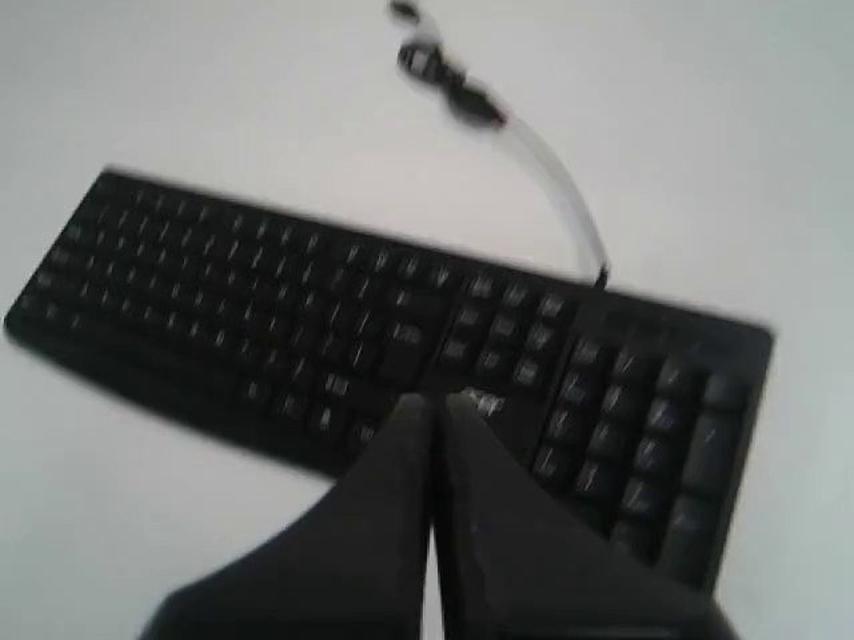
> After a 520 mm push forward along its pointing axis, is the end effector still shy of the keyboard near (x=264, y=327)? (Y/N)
N
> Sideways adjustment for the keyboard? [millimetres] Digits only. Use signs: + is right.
-90
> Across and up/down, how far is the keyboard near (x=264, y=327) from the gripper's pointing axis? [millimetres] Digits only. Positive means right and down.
[-90, 74]
